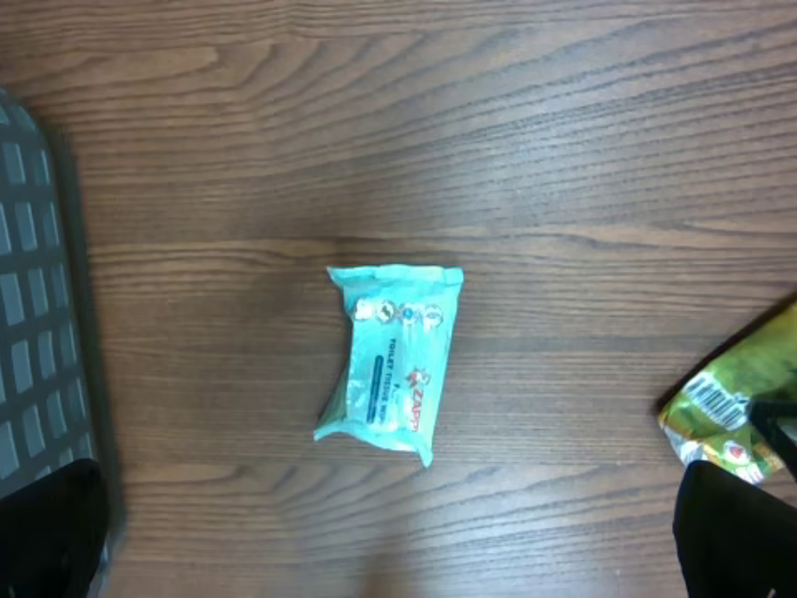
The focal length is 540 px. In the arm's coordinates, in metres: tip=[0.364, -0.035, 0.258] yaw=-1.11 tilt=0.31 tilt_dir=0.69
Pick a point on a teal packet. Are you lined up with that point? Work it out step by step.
Teal packet: at (400, 298)
Spot straight below the gripper: (411, 291)
Gap right in the image ≈ -0.006 m
Gap up in the image ≈ -0.004 m
Image right, in the arm's axes = (cos(yaw), sin(yaw)) = (cos(-1.11), sin(-1.11)) = (0.445, -0.896)
Image up, in the arm's axes = (-sin(yaw), cos(yaw)) = (0.896, 0.445)
Move = gap right × image right + gap up × image up = -0.006 × (0.445, -0.896) + (-0.004) × (0.896, 0.445) = (-0.006, 0.004) m
Goal = tip + move = (0.364, -0.035) + (-0.006, 0.004) = (0.358, -0.031) m
Length of the move = √((-0.006)² + 0.004²) = 0.007 m
Lined up (within 0.02 m)? 0.007 < 0.02, so yes
